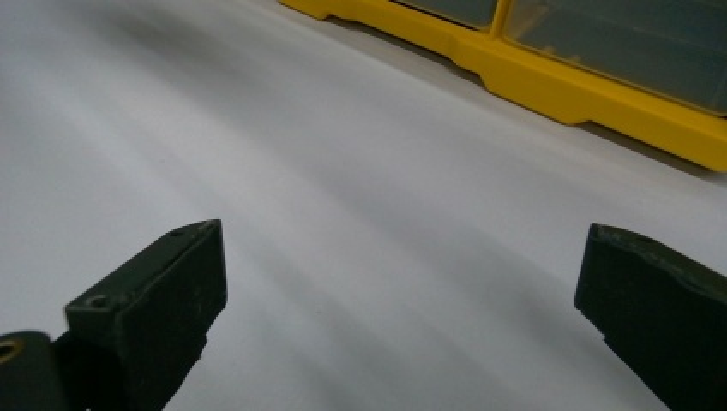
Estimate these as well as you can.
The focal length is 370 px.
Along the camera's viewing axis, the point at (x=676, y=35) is 16.0 cm out.
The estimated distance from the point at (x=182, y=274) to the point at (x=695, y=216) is 20.2 cm.
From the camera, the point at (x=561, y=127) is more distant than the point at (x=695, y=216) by 3.8 cm.
